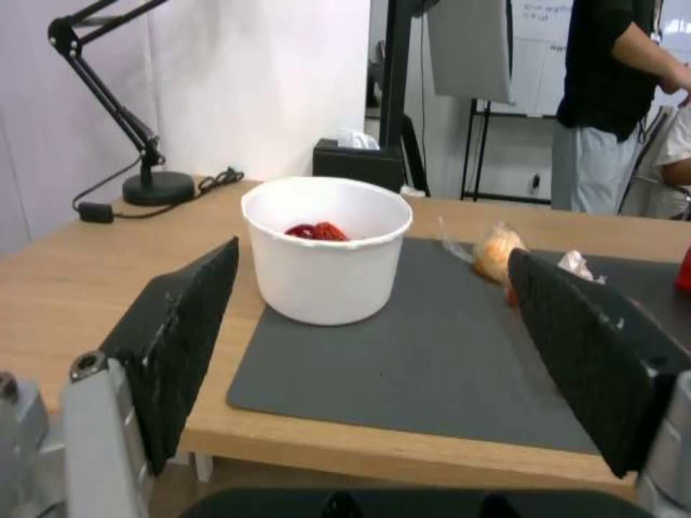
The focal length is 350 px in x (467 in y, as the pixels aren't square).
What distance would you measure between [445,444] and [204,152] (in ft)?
2.741

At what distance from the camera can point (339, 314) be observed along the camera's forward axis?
0.422 metres

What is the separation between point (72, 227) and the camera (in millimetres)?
627

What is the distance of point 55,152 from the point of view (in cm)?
93.1

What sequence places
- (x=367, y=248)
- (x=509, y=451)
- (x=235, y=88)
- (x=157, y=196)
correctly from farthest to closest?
(x=235, y=88) → (x=157, y=196) → (x=367, y=248) → (x=509, y=451)

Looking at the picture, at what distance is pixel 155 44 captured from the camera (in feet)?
2.808

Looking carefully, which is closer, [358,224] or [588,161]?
[358,224]

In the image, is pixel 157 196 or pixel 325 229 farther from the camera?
pixel 157 196

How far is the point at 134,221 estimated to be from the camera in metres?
0.666

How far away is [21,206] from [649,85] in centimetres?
218.1

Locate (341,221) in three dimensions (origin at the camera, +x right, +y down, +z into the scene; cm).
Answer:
(-0.7, -4.3, 58.0)

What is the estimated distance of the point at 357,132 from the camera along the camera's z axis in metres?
0.821

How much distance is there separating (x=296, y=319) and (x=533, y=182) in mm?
2966

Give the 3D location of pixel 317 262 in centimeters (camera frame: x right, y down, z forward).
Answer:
(-3.1, 0.5, 38.9)

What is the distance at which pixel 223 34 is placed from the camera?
2.748 ft

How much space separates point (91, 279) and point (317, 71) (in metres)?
0.582

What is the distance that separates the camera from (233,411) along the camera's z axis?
333mm

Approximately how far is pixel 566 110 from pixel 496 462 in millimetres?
1571

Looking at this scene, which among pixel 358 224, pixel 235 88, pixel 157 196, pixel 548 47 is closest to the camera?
pixel 358 224

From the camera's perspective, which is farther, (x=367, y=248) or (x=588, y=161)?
(x=588, y=161)

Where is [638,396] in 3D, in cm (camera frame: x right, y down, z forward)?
(6.3, 2.3, 7.4)

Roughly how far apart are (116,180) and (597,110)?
172.5cm

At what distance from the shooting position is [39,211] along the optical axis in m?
0.982
